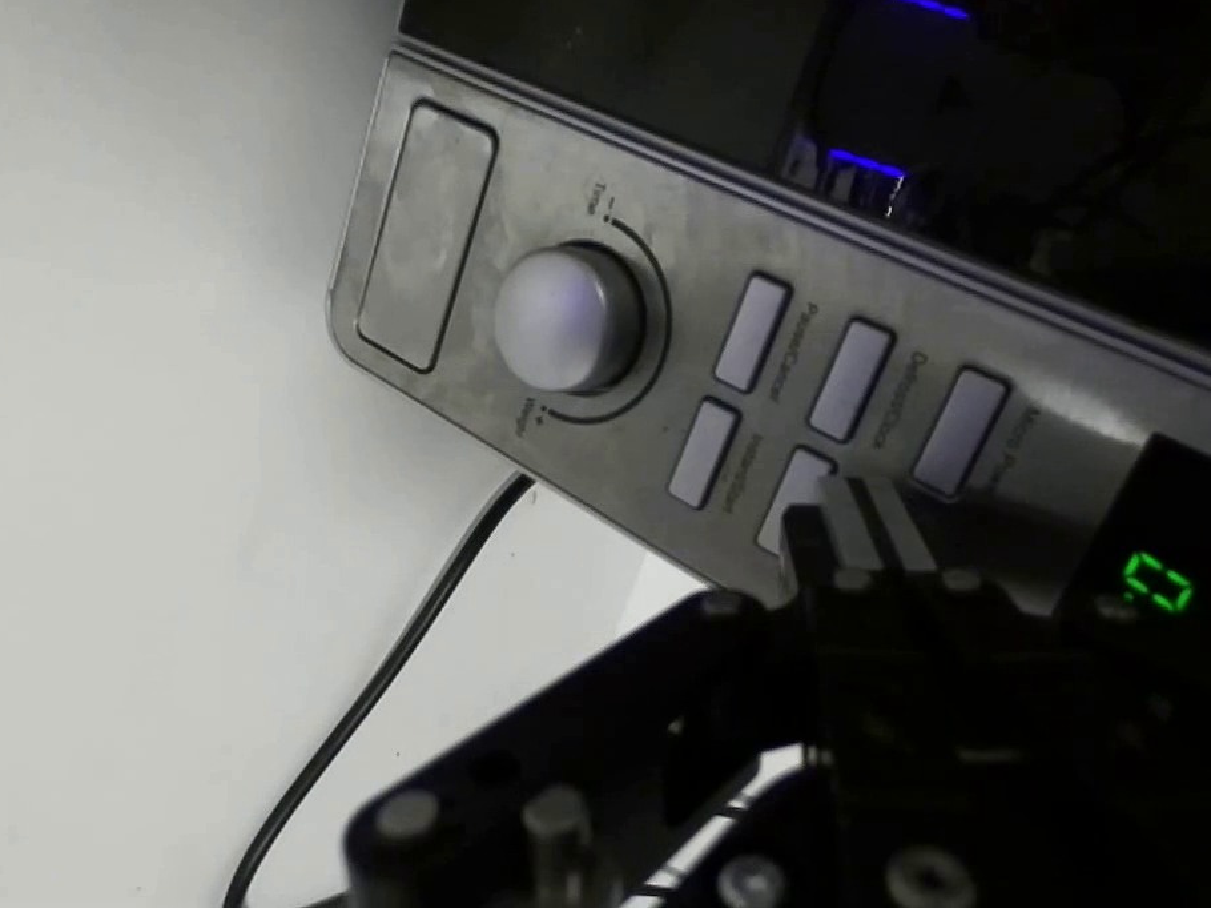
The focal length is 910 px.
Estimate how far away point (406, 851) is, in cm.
8.0
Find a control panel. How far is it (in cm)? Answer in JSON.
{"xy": [902, 301], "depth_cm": 16.3}
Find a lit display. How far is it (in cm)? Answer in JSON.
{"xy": [1189, 537], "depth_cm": 14.7}
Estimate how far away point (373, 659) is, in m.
0.348
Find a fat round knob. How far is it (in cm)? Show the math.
Location: (563, 320)
Edges: (494, 319), (646, 319)
Size in the image = 646 − 494 = 152 px
True size ≈ 3.2 cm
Depth = focal length × true size / size in the image = 910 × 3.2 / 152 = 19.2 cm
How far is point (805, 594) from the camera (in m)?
0.122
